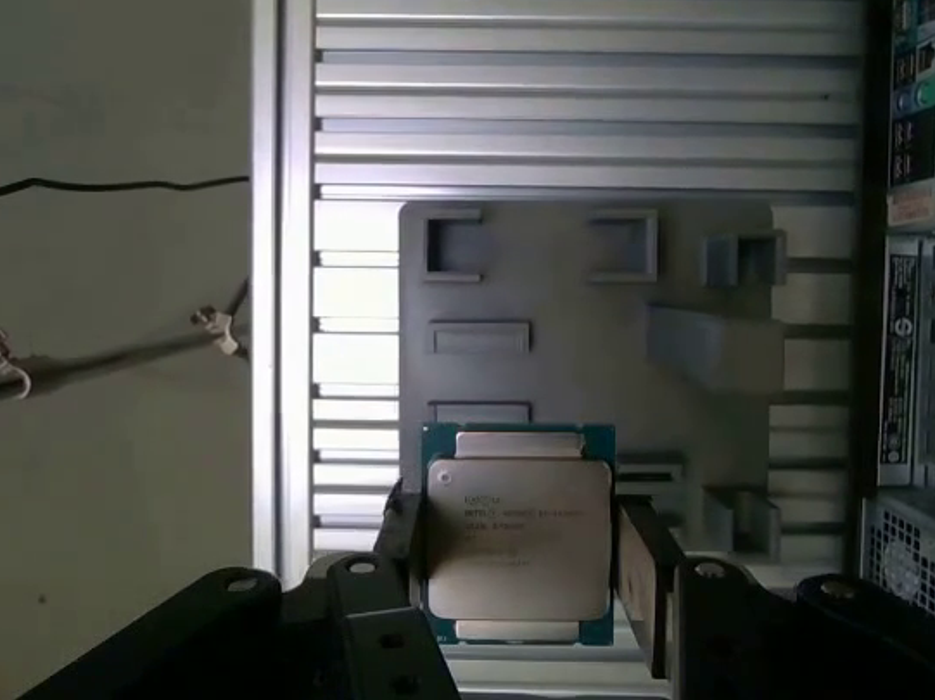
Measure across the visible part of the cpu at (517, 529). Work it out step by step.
Real size ≈ 5.0 cm
Endpoints: (517, 427), (517, 642)
Apparent size = 642 - 427 = 215 px
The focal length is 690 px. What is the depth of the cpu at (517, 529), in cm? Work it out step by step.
Depth = focal length · real size / apparent size = 690 · 5.0 / 215 = 16.0 cm
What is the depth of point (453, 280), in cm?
39.0
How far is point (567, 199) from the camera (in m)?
0.402
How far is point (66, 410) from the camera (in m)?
1.251
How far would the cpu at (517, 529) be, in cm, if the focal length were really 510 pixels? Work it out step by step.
Depth = focal length · real size / apparent size = 510 · 5.0 / 215 = 11.9 cm
